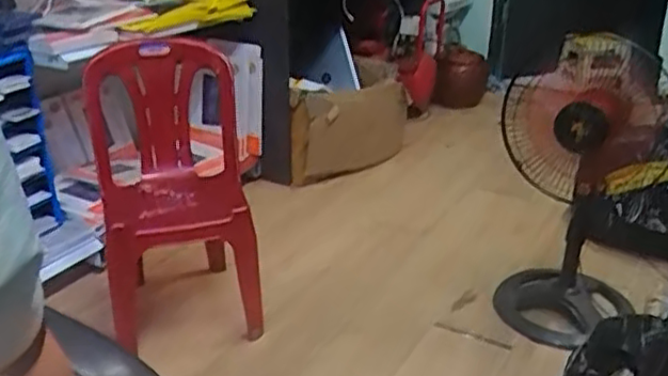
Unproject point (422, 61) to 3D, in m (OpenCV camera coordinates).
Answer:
(0.355, -0.509, 2.860)

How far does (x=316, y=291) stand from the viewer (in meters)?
2.012

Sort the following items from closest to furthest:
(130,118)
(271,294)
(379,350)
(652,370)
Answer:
(652,370), (379,350), (271,294), (130,118)

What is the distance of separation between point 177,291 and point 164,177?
378 mm

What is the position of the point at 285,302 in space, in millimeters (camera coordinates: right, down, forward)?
(-133, 314, 1946)

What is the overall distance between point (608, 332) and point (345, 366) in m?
0.807

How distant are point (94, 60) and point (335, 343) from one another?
36.93 inches

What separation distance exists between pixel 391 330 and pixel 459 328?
234mm

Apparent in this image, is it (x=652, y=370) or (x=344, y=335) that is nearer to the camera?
(x=652, y=370)

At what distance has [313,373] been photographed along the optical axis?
1.699 metres

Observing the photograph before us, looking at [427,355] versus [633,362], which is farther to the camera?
[427,355]

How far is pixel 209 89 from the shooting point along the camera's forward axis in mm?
2352

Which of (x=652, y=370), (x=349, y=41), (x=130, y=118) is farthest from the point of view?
(x=349, y=41)

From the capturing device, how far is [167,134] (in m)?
1.691

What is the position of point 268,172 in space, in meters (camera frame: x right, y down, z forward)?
(-0.218, -0.051, 2.355)

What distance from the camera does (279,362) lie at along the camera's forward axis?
1.703m

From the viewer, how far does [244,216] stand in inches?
61.04

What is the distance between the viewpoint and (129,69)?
1.692 meters

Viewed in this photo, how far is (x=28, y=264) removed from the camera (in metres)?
0.293

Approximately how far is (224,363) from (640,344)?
106.0 cm

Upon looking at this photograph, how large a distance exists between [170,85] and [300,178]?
0.783 metres

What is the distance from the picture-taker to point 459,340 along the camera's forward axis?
64.29 inches
